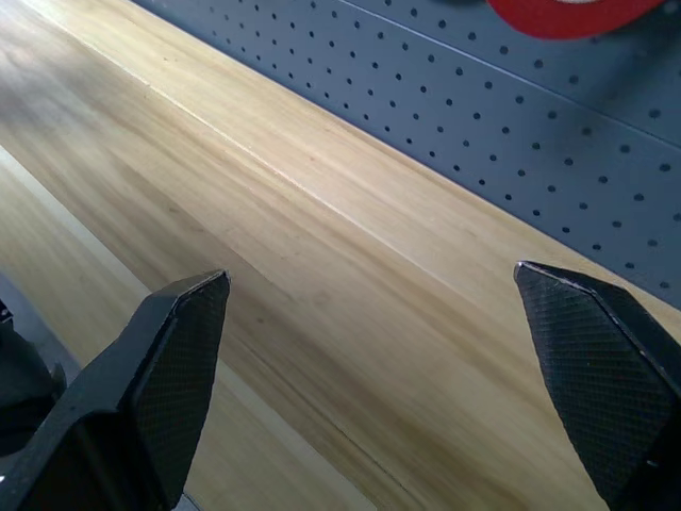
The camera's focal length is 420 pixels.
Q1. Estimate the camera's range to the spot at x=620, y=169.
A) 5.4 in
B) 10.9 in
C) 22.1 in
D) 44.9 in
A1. B) 10.9 in

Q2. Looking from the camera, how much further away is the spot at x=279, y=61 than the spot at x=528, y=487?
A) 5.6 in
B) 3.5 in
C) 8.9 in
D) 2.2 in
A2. C) 8.9 in

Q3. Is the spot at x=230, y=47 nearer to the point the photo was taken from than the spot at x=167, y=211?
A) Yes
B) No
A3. B) No

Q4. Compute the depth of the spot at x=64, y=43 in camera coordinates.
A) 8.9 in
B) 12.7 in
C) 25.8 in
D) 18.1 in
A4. D) 18.1 in

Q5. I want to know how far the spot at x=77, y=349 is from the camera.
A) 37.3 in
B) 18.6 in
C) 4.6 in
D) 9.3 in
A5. D) 9.3 in

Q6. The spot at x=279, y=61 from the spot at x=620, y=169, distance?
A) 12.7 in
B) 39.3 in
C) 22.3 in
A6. A) 12.7 in

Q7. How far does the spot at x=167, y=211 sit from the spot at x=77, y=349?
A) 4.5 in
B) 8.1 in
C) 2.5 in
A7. A) 4.5 in

